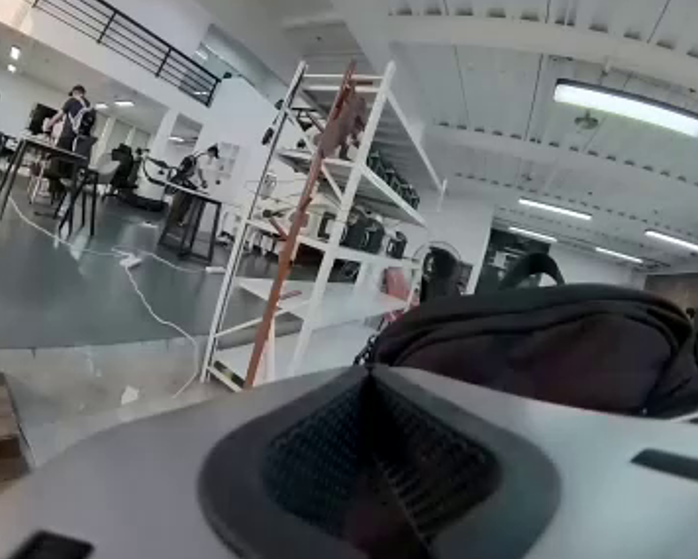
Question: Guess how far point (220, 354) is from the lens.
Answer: 1.806 m, roughly.

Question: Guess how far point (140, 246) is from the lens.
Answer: 2.941 m, roughly.

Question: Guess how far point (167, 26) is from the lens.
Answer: 4.422 m, roughly.

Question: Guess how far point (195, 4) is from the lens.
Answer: 4.489 m, roughly.

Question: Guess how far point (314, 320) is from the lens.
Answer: 1.450 m, roughly.

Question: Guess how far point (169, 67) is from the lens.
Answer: 5.051 m, roughly.

